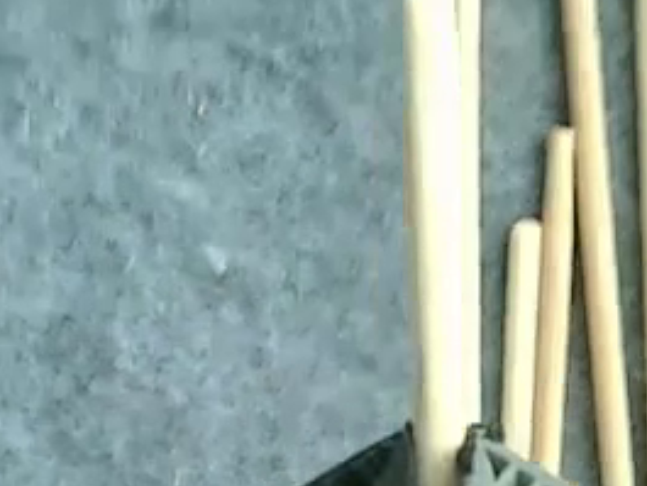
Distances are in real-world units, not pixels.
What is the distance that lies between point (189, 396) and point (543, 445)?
66mm

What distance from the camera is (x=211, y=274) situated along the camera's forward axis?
19.9cm

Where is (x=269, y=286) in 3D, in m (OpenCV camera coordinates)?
(-0.009, 0.008, 0.199)

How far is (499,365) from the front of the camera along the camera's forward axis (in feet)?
0.659

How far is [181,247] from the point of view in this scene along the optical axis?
0.198 meters

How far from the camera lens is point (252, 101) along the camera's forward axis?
0.635ft

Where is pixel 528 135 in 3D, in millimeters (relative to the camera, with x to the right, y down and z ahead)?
(36, -19, 193)

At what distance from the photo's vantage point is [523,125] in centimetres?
19.2

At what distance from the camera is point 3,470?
0.207 meters

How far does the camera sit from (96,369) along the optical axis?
0.664 feet

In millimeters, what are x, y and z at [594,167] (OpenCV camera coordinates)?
(47, -13, 190)

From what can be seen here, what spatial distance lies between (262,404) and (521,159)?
6.4 cm

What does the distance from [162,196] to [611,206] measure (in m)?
0.079

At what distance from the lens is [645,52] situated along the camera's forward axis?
7.33 inches

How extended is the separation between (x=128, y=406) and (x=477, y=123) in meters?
0.081

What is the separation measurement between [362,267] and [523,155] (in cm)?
3.5

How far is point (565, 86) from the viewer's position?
0.627 ft
